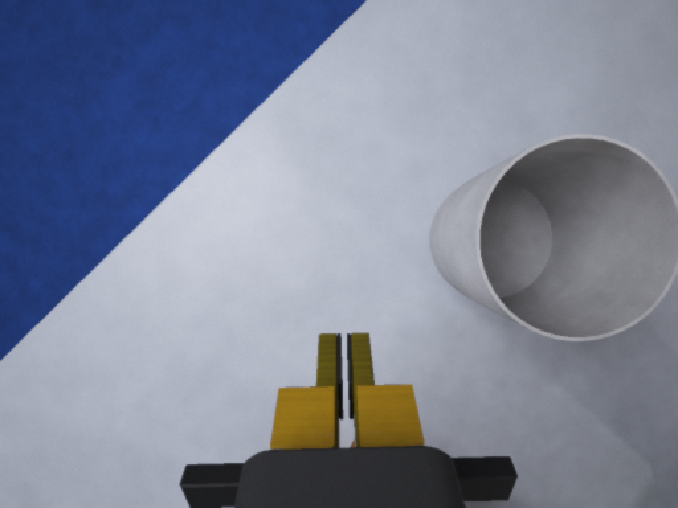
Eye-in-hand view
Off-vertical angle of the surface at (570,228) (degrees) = 3
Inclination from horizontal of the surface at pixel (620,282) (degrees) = 90
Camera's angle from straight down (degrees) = 2
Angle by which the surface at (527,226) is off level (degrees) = 0
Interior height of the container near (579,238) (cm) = 9.8
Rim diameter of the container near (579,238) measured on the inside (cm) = 8.8
